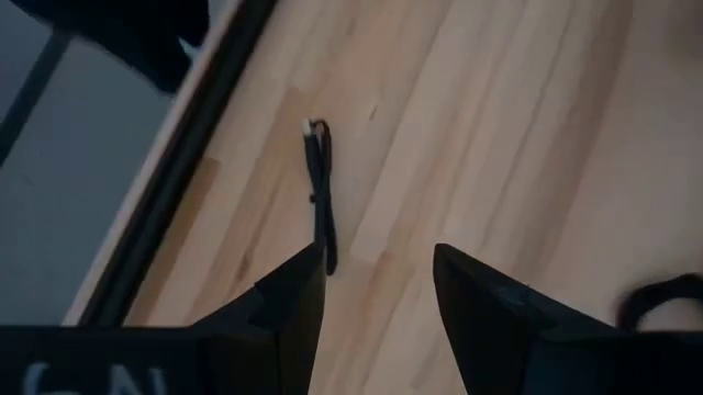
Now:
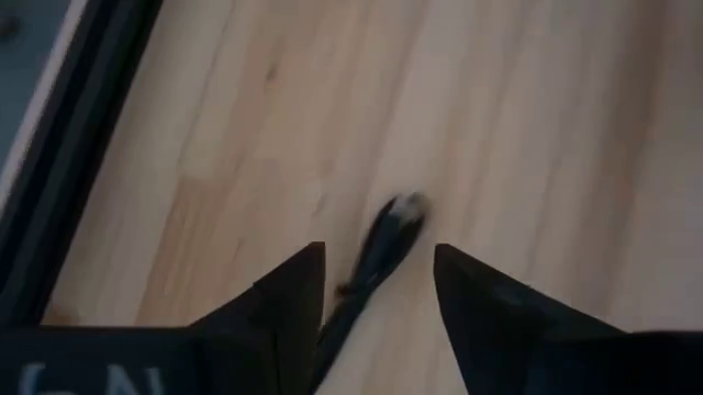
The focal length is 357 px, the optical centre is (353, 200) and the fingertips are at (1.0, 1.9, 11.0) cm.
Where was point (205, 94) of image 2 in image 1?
[308, 37]
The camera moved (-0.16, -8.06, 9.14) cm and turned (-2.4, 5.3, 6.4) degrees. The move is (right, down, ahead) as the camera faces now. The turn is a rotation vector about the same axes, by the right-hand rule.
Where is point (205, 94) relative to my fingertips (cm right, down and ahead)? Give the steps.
In image 1: (308, 37)
Lens distortion: small
Corrected for the turn = (308, 37) rotated by (2.4, -5.3, -6.4) degrees = (253, 24)
Disparity in y = 24 - 94 = -70 px
Pixels from centre = 24 - 200 = -176 px
Depth = (focal length × move down - pixels from centre × move ahead) / disparity = (357 × (-8.06) - (-176) × 9.14) / (-70) = (-2877.42 - (-1608.64)) / (-70) = -1268.78 / (-70) = 18.1 cm
Right of the camera = (x - centre x) × depth / focal length = (205 - 353) × 18.1 / 357 = -7.5 cm
Down from the camera = (y - centre y) × depth / focal length = (94 - 200) × 18.1 / 357 = -5.4 cm
Offset = (right, down, depth) - fingertips = (-7.5, -5.4, 18.1) - (1.0, 1.9, 11.0) = (-8.5, -7.3, 7.1) cm
Between the fingers? no
